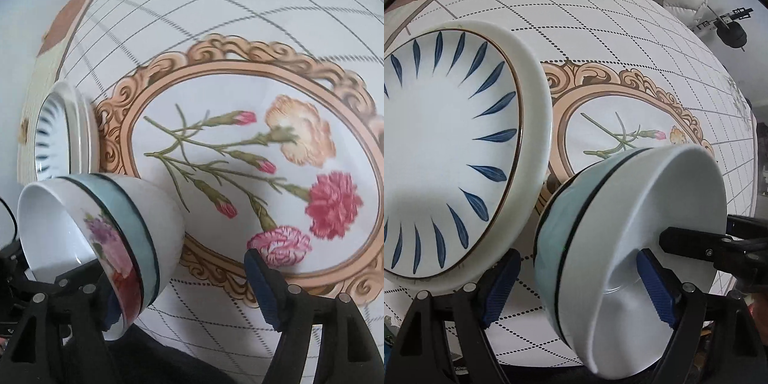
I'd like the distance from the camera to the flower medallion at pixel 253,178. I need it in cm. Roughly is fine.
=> roughly 11 centimeters
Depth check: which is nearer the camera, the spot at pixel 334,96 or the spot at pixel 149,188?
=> the spot at pixel 334,96
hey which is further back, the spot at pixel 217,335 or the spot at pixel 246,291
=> the spot at pixel 217,335
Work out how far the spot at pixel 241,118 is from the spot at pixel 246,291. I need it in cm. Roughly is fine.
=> roughly 13 centimeters
